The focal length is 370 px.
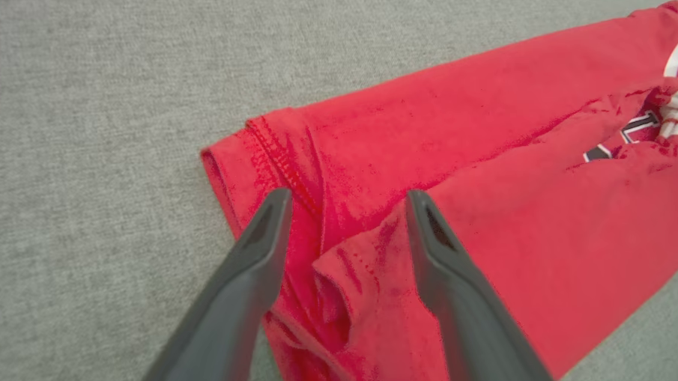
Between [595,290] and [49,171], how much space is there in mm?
240

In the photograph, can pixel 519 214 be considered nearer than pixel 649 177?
Yes

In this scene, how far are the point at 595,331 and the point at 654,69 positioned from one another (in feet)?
0.69

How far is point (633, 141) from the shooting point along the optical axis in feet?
0.75

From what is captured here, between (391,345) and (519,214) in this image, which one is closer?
(391,345)

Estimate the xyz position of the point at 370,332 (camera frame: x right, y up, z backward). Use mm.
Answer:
(11, -51, -133)

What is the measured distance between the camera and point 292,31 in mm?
171

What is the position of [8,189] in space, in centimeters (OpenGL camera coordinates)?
(-10.4, 0.0, -11.1)

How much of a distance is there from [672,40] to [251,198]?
1.172 feet

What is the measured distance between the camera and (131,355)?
0.11 meters

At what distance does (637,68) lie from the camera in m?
0.25

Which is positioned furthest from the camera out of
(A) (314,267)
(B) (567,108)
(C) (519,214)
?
(B) (567,108)

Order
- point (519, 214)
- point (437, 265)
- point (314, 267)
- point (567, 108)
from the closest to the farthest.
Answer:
point (437, 265) < point (314, 267) < point (519, 214) < point (567, 108)

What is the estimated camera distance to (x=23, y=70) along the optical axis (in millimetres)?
125

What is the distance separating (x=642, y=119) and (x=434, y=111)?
16.6 centimetres

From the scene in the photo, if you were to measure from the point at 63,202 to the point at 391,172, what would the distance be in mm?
120

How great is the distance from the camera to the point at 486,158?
17.7 cm

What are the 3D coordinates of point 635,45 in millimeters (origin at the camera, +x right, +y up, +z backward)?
(227, 111, -269)

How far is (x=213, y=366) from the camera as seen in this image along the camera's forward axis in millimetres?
63

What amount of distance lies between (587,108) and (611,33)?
100mm

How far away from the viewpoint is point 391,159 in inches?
6.28

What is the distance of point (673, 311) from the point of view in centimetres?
20.6

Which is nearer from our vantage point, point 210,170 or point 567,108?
point 210,170
